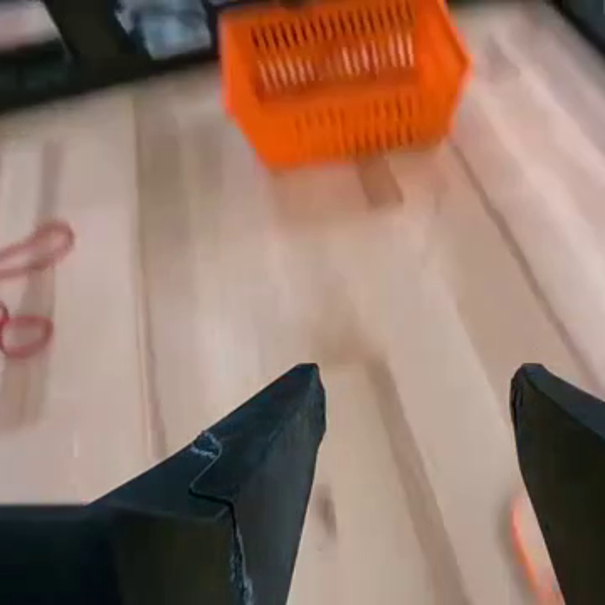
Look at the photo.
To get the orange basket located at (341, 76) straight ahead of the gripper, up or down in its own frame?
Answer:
The gripper should go up.
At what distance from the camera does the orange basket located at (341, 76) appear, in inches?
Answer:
16.4 inches or so.
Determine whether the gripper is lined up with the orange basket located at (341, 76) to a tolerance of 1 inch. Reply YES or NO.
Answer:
NO
